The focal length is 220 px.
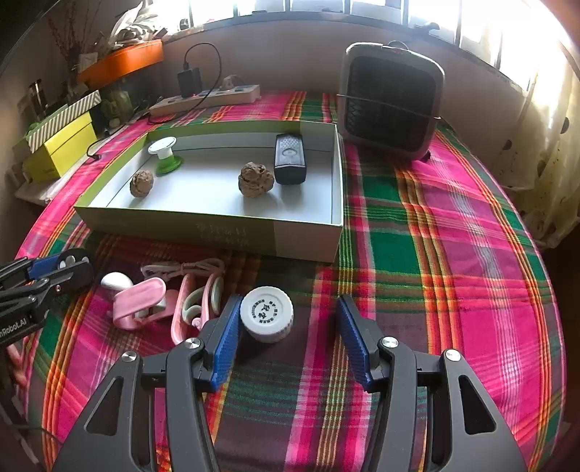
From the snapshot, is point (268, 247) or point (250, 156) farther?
point (250, 156)

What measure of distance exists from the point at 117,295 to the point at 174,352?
2.82 inches

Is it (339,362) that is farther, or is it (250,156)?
(250,156)

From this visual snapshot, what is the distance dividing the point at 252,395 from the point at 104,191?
0.240 metres

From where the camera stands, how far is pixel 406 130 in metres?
0.193

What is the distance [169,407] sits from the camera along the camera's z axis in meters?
0.044

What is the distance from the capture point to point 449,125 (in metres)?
0.365

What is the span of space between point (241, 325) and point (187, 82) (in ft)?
1.622

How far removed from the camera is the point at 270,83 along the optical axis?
1.496 ft

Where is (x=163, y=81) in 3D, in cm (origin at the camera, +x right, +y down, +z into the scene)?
(-37.4, -48.7, 45.8)

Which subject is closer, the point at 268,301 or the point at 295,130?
the point at 268,301

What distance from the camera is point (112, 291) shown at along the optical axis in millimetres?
108

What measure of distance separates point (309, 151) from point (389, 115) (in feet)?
0.324

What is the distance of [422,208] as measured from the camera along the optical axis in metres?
0.178

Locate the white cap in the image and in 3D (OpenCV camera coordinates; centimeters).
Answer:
(267, 314), at (-1.0, 3.5, 10.6)

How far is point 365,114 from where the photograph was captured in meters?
0.203

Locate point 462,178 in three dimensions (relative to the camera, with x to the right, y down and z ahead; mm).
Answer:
(232, -86, 220)

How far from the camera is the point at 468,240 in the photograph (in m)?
0.155
